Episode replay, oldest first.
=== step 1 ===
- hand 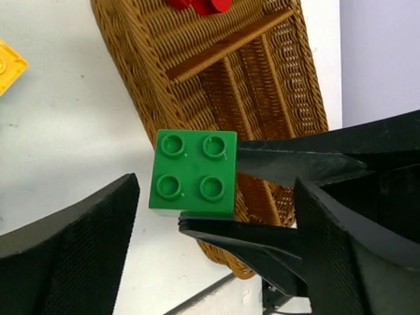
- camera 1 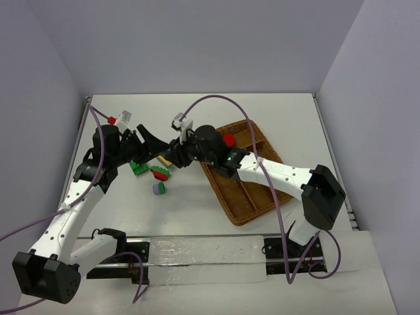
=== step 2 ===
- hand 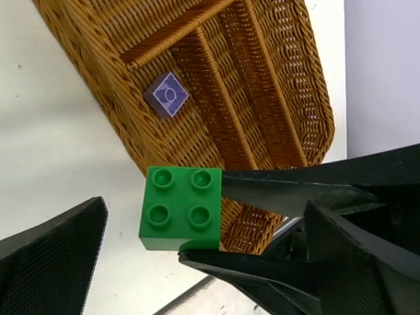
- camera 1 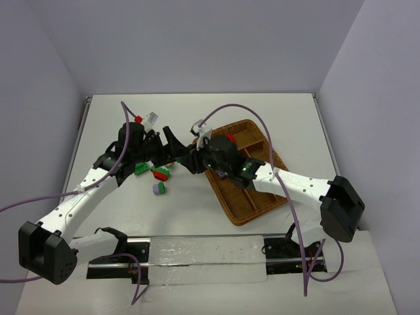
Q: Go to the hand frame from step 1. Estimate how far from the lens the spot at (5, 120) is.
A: Roughly 305 millimetres.
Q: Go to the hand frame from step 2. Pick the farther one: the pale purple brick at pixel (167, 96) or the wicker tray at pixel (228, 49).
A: The wicker tray.
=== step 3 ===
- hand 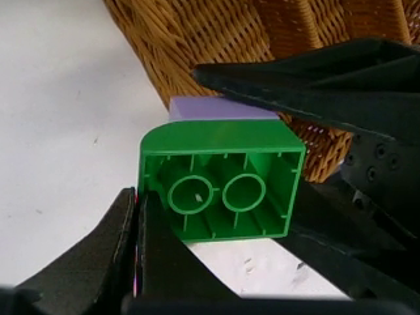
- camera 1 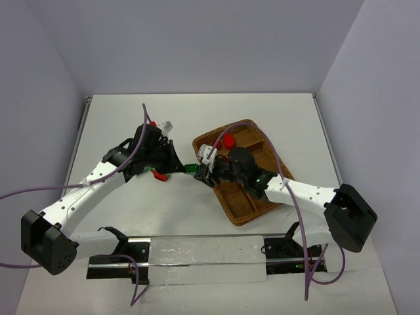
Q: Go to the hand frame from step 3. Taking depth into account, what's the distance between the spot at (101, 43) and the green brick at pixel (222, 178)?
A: Roughly 197 millimetres.
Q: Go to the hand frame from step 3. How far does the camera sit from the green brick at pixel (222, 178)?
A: Roughly 148 millimetres.
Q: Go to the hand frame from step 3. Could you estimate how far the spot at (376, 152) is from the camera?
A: Roughly 207 millimetres.
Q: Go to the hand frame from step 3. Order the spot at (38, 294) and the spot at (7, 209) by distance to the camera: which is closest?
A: The spot at (38, 294).
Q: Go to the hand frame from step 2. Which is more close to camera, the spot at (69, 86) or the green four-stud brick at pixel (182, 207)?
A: The green four-stud brick at pixel (182, 207).
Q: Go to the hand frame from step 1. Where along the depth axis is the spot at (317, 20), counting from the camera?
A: Roughly 679 millimetres.
